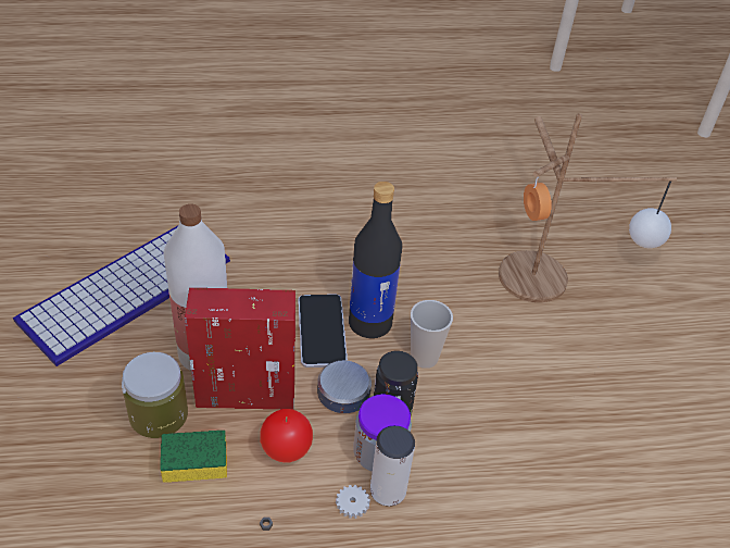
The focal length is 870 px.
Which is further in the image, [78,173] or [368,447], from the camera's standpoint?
[78,173]

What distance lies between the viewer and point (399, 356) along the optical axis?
1306 millimetres

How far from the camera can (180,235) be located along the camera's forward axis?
4.036ft

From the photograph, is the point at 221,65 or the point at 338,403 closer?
the point at 338,403

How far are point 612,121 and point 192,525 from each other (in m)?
1.295

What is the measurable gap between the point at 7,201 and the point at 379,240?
78.4cm

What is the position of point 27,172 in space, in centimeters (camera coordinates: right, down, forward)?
(-67.0, -20.2, 172.5)

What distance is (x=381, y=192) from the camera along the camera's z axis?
1.285 metres

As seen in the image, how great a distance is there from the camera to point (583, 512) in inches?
50.32

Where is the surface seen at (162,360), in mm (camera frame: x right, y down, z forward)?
(-300, 128, 1288)

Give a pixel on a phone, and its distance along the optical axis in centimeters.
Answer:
(322, 329), 147.8 centimeters

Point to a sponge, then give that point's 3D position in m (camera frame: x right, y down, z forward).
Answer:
(193, 456), at (-0.247, 0.263, 1.258)

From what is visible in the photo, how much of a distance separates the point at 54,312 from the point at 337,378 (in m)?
0.493

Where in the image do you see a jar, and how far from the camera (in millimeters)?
(154, 395), 1245 millimeters

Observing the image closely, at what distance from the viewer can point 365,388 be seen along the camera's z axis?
136.5 cm

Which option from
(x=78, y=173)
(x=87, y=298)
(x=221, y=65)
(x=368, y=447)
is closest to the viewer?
(x=368, y=447)

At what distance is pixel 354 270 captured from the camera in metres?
1.396

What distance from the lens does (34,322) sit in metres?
1.438

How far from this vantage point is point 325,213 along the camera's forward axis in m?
1.695

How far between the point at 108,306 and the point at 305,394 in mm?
376
